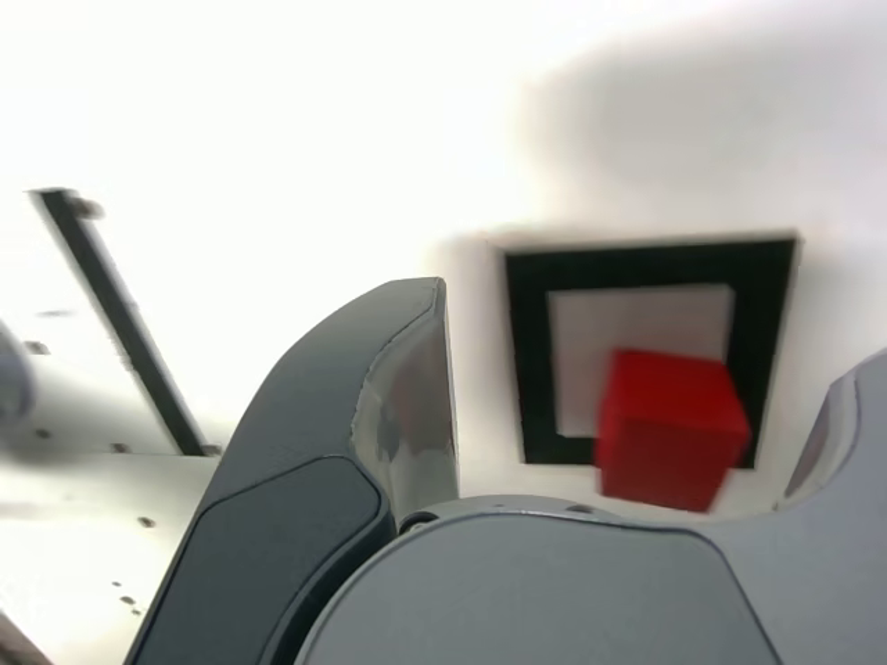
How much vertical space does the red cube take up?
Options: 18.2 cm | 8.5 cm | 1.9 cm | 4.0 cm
4.0 cm
